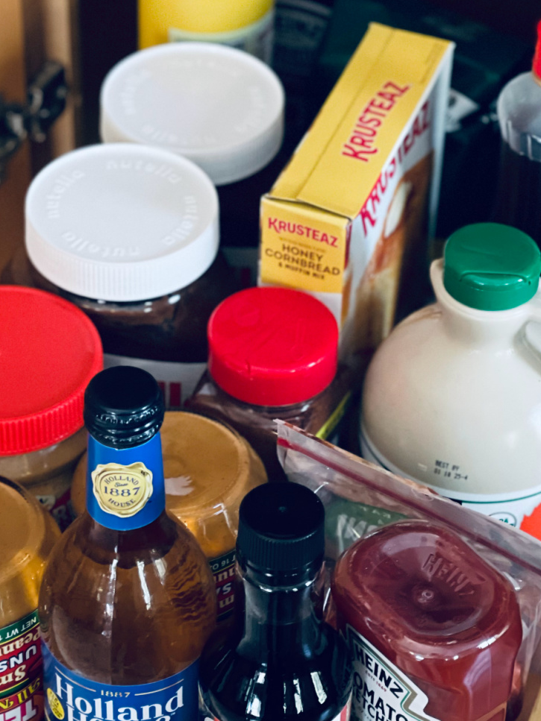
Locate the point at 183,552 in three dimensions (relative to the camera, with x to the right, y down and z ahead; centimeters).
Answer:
(-4, 9, 61)

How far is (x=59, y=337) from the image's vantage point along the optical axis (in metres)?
0.72

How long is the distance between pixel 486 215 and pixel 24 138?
0.35 m

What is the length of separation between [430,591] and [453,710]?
0.18ft

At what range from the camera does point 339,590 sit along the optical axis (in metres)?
0.62

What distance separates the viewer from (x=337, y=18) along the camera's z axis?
3.00 ft

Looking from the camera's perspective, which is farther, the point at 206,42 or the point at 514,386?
the point at 206,42

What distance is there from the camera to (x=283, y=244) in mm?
730

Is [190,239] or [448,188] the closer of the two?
[190,239]

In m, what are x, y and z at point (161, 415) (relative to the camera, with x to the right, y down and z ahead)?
(-0.05, 0.02, 0.53)

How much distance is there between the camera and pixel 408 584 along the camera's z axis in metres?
0.62

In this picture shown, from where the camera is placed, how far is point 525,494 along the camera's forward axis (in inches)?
27.4

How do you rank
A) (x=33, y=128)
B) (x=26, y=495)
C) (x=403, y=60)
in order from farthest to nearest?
(x=33, y=128)
(x=403, y=60)
(x=26, y=495)

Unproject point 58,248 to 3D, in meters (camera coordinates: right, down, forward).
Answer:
(-0.12, -0.07, 0.75)

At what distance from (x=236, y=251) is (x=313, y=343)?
0.19m

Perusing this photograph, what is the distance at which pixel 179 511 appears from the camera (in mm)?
651

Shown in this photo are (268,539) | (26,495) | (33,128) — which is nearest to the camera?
(268,539)

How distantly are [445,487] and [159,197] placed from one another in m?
0.25

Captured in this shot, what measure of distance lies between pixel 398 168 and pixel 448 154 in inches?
5.4

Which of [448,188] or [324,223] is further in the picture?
[448,188]

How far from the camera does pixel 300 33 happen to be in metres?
0.99

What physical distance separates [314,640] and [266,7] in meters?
0.51

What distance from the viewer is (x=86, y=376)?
69cm
